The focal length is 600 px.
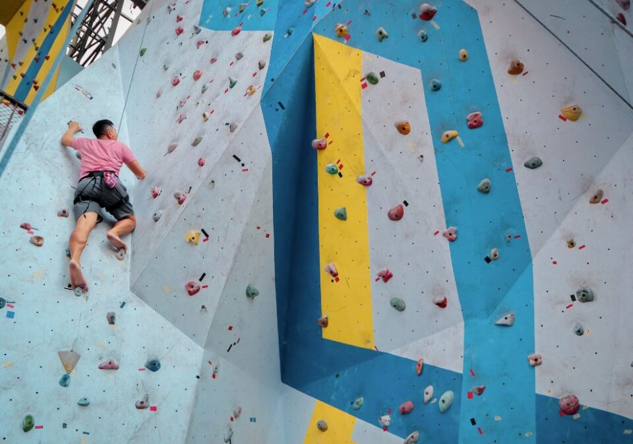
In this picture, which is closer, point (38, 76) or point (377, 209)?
point (377, 209)

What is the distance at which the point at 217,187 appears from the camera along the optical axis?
12.1 feet

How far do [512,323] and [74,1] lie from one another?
15.2 ft

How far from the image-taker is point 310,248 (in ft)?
12.5

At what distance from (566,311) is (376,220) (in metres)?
1.15

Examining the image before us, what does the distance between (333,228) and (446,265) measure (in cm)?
76

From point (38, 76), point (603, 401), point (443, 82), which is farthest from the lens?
point (38, 76)

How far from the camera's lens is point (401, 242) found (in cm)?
344

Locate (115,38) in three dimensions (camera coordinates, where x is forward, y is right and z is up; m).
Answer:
(8.88, -2.96, 2.71)

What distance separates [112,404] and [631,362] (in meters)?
2.57

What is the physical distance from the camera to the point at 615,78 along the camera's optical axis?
301 centimetres

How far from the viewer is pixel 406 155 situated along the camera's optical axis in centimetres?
349

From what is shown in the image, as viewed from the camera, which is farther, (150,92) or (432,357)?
(150,92)

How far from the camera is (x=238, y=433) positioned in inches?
137

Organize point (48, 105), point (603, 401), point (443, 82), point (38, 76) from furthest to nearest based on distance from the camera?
point (38, 76)
point (48, 105)
point (443, 82)
point (603, 401)

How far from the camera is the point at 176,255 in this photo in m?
3.61

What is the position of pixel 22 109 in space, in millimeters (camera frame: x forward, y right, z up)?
(4043, -1976, 756)

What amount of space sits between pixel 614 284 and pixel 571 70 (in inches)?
44.1

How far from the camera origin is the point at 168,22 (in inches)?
203

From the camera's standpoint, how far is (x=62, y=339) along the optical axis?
3.19 metres

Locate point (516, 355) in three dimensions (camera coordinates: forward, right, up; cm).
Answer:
(301, 100, -67)

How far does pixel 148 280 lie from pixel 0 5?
4.16m

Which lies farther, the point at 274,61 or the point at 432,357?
the point at 274,61
